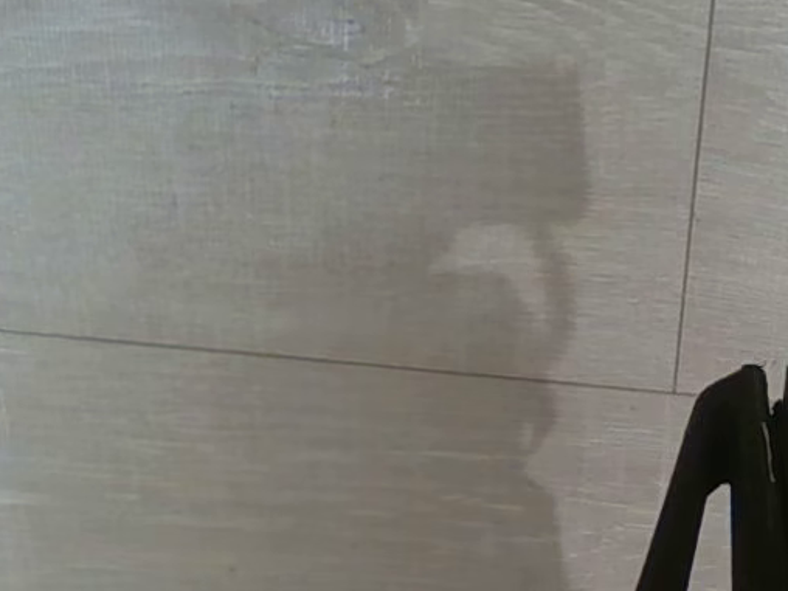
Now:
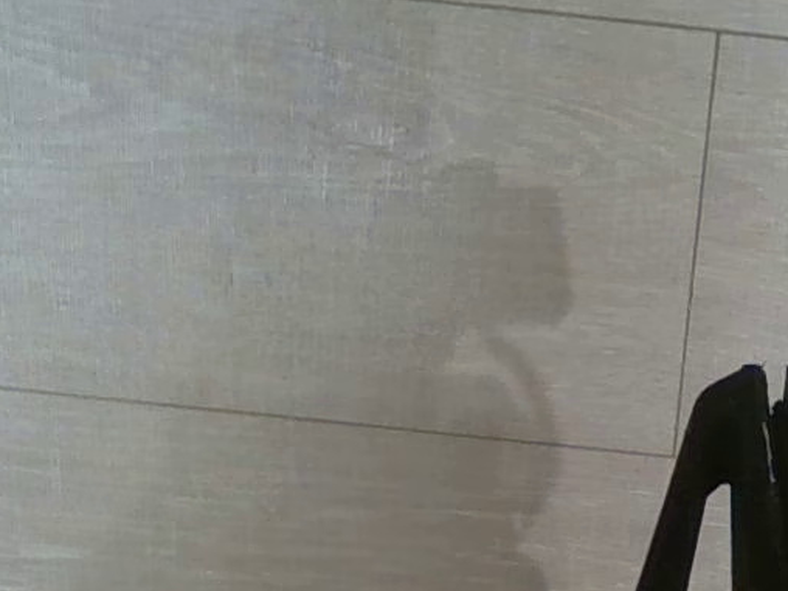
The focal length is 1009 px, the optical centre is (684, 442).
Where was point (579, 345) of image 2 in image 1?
[567, 272]
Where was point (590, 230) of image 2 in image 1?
[577, 142]
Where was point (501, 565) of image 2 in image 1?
[490, 509]
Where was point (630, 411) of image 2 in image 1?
[626, 345]
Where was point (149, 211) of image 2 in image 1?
[76, 124]
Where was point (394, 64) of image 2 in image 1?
out of view
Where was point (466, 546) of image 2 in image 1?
[450, 490]
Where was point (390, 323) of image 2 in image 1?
[355, 249]
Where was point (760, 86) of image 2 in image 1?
out of view
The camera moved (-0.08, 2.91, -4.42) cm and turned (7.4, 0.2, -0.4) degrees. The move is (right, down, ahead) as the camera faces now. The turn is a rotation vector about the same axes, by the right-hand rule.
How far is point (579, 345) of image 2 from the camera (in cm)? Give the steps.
Match in image 1: (567, 272)
Lens distortion: small
Without the rotation = (567, 272) rotated by (-7.4, -0.2, 0.4) degrees = (566, 403)
Shift in y = 403 - 345 = 58 px
Pixels from centre = 403 - 442 = -39 px
Depth = (focal length * move down - pixels from centre * move ahead) / shift = (1009 * 2.91 - (-39) * (-4.42)) / 58 = (2936.19 - 172.38) / 58 = 2763.81 / 58 = 47.7 cm
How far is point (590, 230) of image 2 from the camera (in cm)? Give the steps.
Match in image 1: (577, 142)
Lens distortion: small
Without the rotation = (577, 142) rotated by (-7.4, -0.2, 0.4) degrees = (578, 279)
Shift in y = 279 - 230 = 49 px
Pixels from centre = 279 - 442 = -163 px
Depth = (focal length * move down - pixels from centre * move ahead) / shift = (1009 * 2.91 - (-163) * (-4.42)) / 49 = (2936.19 - 720.46) / 49 = 2215.73 / 49 = 45.2 cm
